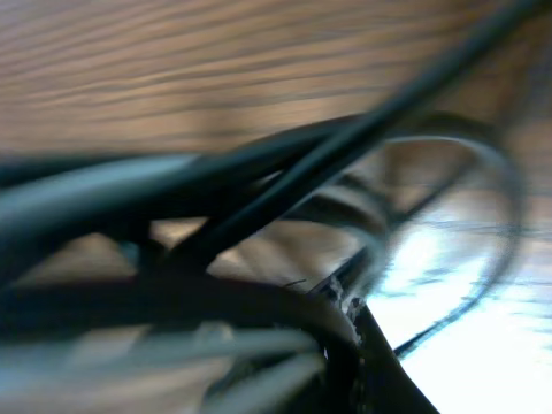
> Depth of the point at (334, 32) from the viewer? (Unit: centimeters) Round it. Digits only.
13
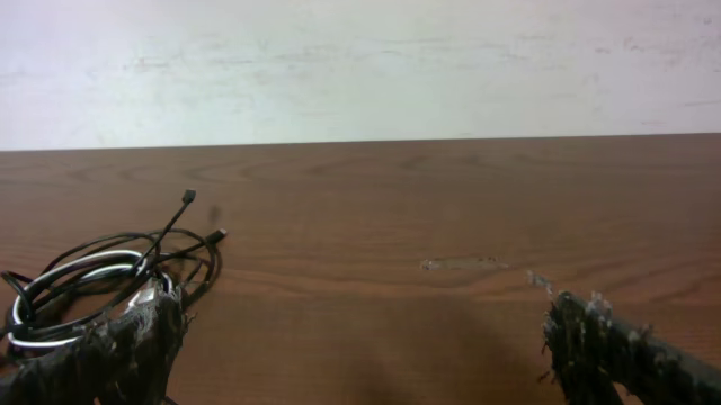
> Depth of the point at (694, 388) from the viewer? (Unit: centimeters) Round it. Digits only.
6
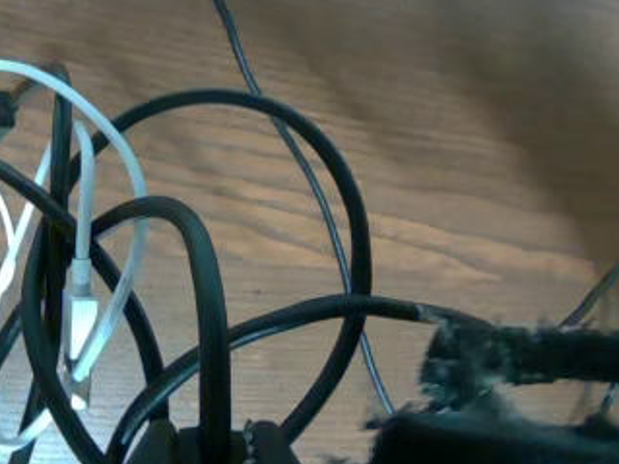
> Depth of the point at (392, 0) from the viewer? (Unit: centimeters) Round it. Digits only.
40
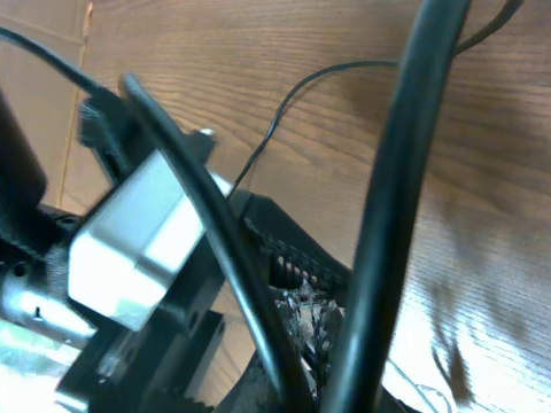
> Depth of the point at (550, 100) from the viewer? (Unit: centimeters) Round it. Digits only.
23
